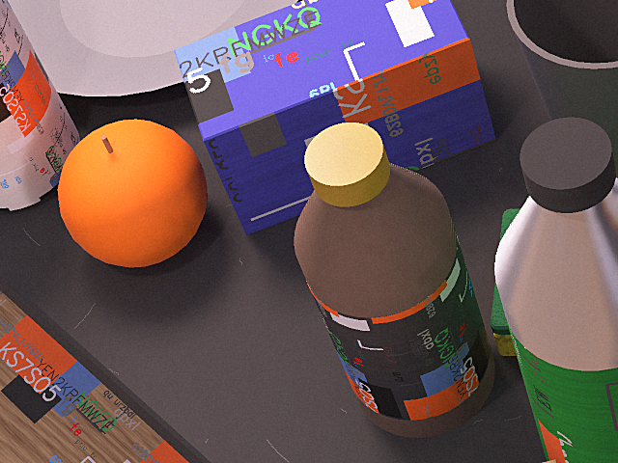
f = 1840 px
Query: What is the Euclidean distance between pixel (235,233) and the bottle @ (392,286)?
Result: 191mm
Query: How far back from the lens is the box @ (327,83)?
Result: 821mm
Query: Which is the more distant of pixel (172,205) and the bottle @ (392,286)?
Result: pixel (172,205)
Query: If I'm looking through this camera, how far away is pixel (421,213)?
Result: 702mm
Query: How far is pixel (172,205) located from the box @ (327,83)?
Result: 91mm
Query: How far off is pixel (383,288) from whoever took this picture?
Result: 701mm
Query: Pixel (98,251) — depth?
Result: 850mm
